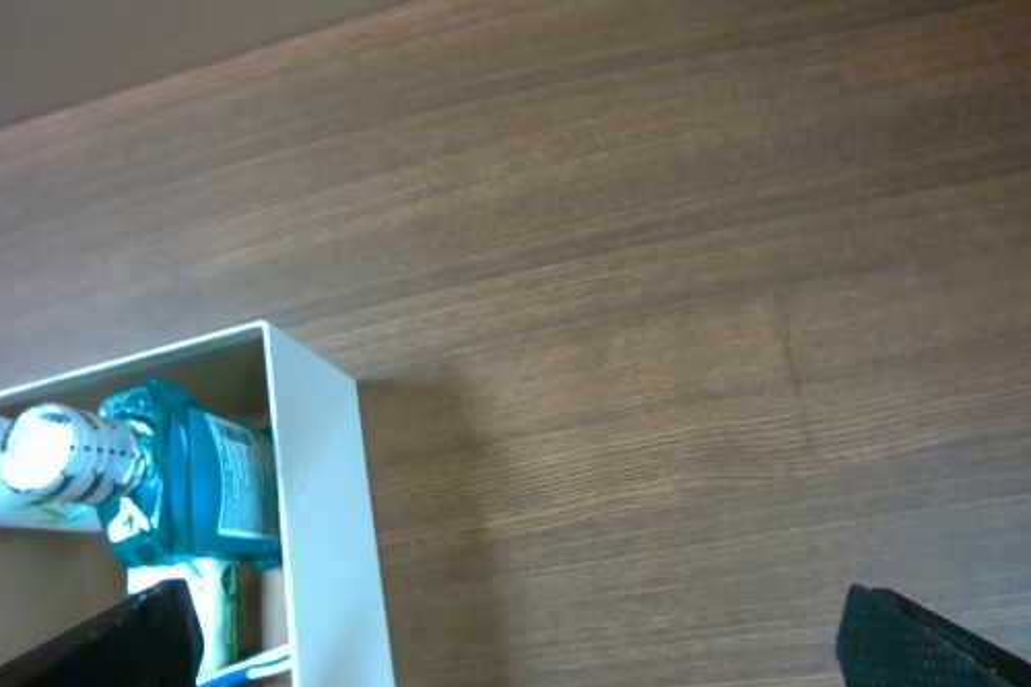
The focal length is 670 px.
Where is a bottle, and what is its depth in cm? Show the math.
Location: (174, 471)
Edge pixels: (139, 566), (142, 384)
Size in the image = √((142 - 139)² + (566 - 384)²) = 182 px
Physical size ≈ 7.1 cm
Depth = focal length · physical size / size in the image = 670 · 7.1 / 182 = 26.1 cm
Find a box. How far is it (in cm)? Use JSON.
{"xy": [3, 586], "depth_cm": 34.1}
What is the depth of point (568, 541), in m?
0.356
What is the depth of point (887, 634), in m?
0.084
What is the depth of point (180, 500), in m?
0.262
